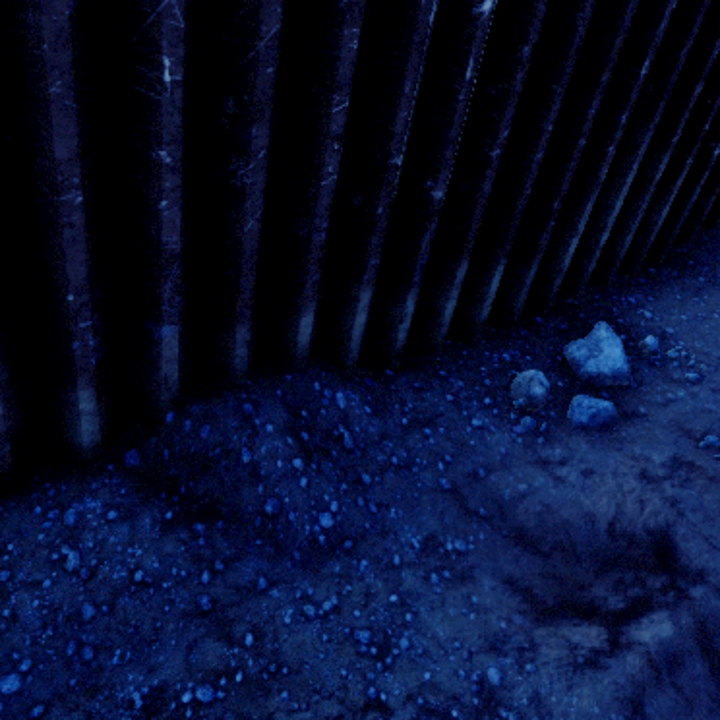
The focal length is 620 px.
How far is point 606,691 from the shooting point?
4056mm

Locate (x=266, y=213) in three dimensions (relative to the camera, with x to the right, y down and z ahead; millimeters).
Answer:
(-582, -922, 3738)

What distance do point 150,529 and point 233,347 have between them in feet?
4.03

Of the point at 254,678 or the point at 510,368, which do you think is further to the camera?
the point at 510,368

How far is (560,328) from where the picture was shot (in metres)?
6.36

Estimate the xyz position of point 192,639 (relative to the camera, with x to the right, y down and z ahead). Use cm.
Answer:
(-97, 157, 390)

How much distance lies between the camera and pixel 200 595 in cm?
402

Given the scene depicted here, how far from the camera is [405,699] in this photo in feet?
12.8

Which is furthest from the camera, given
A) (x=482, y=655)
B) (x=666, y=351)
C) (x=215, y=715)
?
(x=666, y=351)

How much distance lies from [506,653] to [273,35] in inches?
154

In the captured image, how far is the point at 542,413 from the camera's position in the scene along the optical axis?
555 centimetres

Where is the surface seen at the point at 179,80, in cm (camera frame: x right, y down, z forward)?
(-89, -137, 284)

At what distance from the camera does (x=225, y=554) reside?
4.18 m

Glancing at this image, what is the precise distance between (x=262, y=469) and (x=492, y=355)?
2602 millimetres

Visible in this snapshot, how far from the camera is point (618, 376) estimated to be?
5920mm

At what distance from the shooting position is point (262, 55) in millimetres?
2985

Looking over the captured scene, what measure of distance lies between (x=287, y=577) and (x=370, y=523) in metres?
0.69

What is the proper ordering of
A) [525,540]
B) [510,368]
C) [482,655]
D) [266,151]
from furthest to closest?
[510,368] → [525,540] → [482,655] → [266,151]

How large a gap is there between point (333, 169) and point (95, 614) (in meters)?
2.94

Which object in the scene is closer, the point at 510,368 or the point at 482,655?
the point at 482,655

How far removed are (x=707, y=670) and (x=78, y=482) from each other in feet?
14.0

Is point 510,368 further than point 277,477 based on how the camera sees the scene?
Yes

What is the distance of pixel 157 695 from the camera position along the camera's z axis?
371 cm
